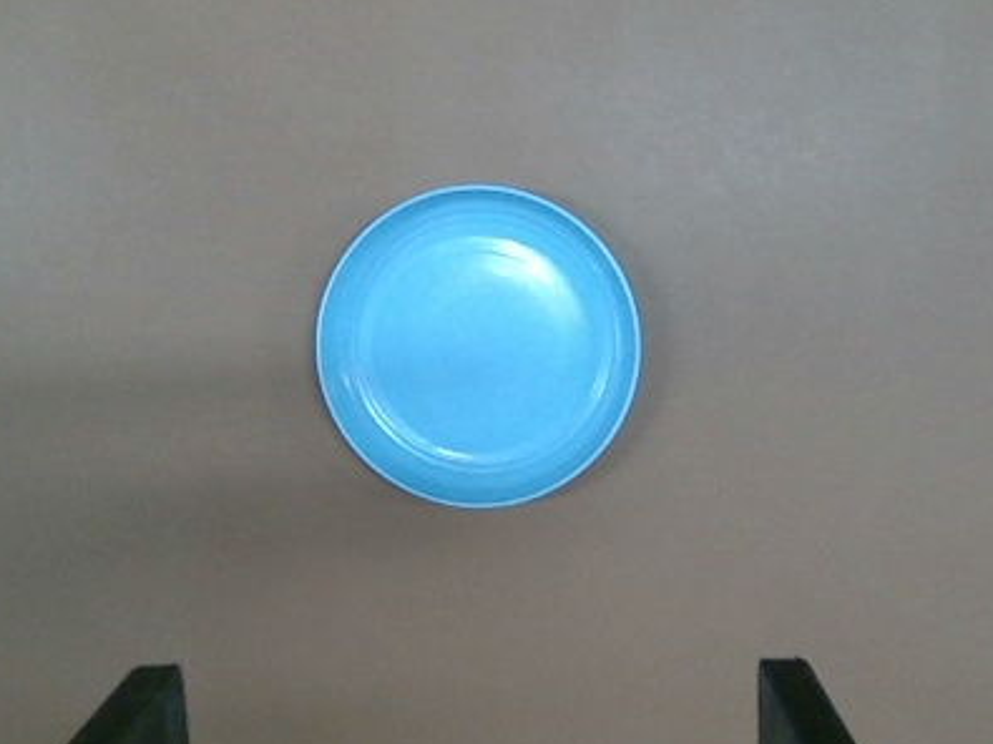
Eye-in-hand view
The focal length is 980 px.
will need to grip the blue plate, how wide is it
Give it in centimetres. Number only.
19.6

